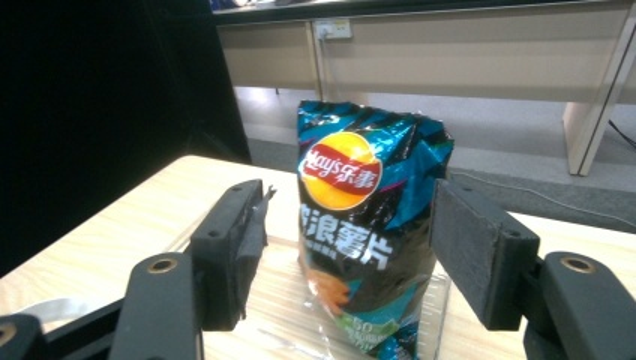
What's the distance to the chip bag at (360, 218) from the camera position? Measure in millimetres. A rough figure will do.
227

Measure the surface at (416, 264) to the surface at (60, 270), straight line. Measure in millimetres. A rough figure will do.
465

Depth estimate for the surface at (420, 282), please. Measure in millimetres. A rough figure will do.
235

Judge whether the surface at (165, 144) lies more than 800 millimeters away from the camera. (Y/N)
Y

Which would the camera see as farther away: the surface at (563, 159) or the surface at (26, 218)?
surface at (563, 159)

Guess how far the surface at (416, 264) is from the lens. Measure in millimetres. A rough figure will do.
220

From where this photo was taken, how far away is the surface at (176, 192)? Measure in millimetres. A rough figure will do.
548

